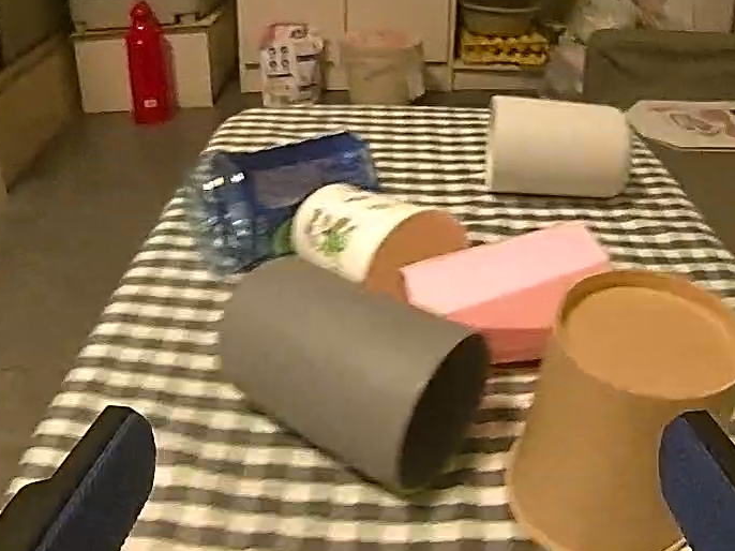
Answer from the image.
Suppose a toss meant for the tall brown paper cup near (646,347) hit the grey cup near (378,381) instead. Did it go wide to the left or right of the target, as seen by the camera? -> Left
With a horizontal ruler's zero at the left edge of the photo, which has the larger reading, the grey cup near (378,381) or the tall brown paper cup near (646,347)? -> The tall brown paper cup
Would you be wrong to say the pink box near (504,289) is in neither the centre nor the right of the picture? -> Yes
